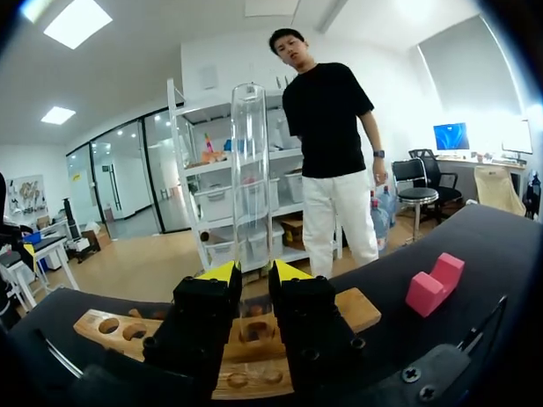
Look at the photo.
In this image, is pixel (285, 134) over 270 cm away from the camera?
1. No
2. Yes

1

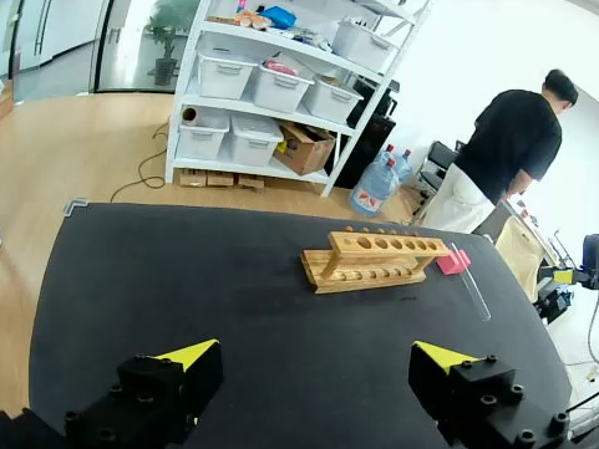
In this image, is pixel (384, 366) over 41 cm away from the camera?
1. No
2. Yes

1

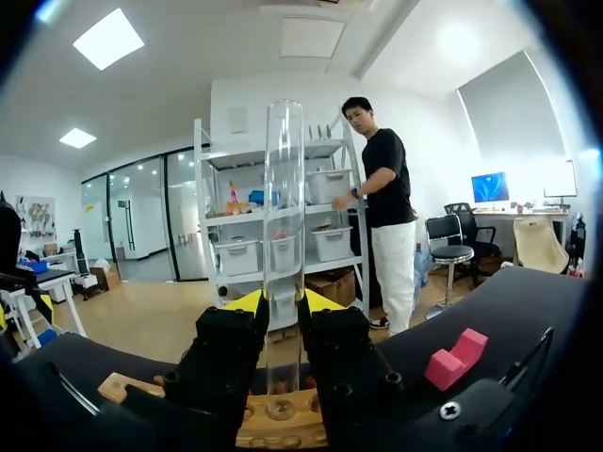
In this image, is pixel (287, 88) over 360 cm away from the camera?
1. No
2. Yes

1

